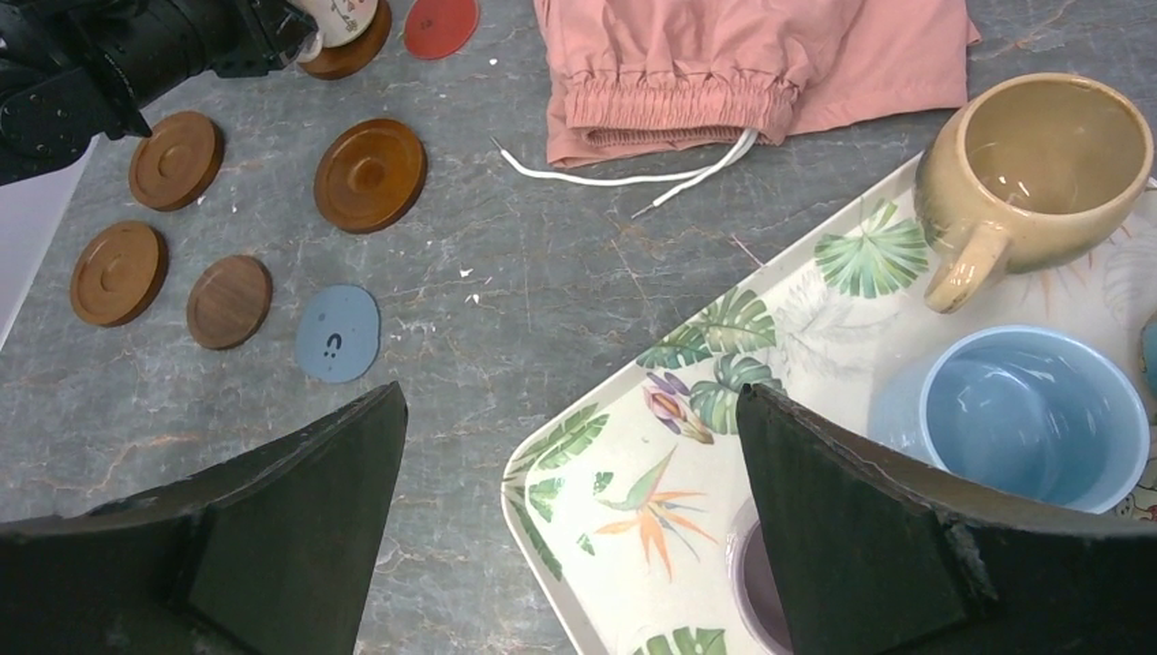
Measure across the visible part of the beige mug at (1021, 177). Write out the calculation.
Physical size: about 10.0 cm
Opposite edges: (985, 91), (1058, 265)
Apparent size = sqrt((1058 - 985)^2 + (265 - 91)^2) = 189 px
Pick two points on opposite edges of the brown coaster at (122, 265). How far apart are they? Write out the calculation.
Physical size: about 10.8 cm
Opposite edges: (94, 324), (144, 224)
Apparent size = sqrt((144 - 94)^2 + (324 - 224)^2) = 112 px
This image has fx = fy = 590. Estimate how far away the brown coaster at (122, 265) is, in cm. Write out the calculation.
Depth = focal length * physical size / apparent size = 590 * 10.8 / 112 = 56.9 cm
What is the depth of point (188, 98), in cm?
63.0
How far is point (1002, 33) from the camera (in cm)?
41.4
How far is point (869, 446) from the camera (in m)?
0.10
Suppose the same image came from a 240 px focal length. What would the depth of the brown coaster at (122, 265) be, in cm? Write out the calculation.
Depth = focal length * physical size / apparent size = 240 * 10.8 / 112 = 23.1 cm
